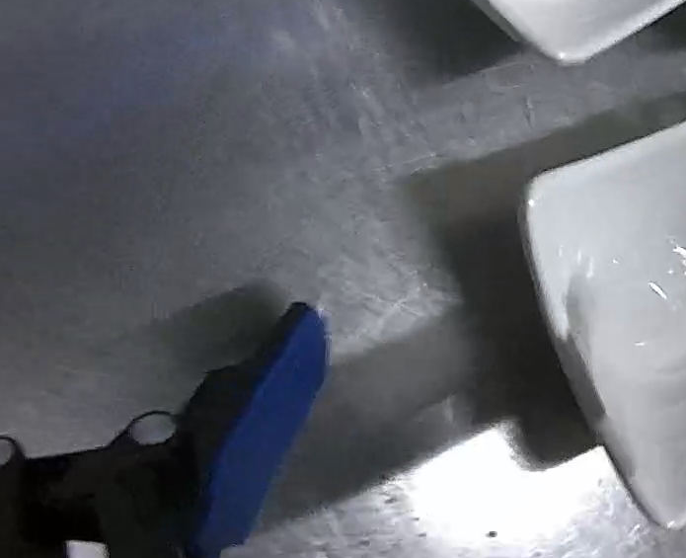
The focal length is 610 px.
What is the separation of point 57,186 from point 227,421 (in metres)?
0.09

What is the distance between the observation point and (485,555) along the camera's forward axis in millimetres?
141

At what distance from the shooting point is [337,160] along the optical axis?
0.488 ft

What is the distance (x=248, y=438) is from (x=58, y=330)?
0.07 metres

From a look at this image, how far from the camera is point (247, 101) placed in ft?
0.48

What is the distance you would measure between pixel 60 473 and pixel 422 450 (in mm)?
87

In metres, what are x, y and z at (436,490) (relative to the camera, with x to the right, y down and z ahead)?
(0.020, 0.052, 0.142)

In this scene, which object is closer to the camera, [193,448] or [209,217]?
[193,448]

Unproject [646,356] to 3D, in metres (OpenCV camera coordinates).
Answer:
(0.075, 0.022, 0.139)

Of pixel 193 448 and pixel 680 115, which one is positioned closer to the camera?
pixel 193 448

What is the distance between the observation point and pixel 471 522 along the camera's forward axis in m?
0.14

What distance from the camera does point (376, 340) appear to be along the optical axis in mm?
145

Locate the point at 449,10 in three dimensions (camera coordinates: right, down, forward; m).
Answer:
(0.028, -0.075, 0.157)

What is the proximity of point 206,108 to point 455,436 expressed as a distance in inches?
3.96

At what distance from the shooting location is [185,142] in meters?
0.14

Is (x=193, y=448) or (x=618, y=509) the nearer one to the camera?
(x=193, y=448)

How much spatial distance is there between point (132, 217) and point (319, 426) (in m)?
0.07

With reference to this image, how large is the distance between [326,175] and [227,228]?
2.8cm

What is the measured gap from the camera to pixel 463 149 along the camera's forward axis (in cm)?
15.3

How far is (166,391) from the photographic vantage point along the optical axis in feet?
0.45

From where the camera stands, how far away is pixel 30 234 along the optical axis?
0.453 ft
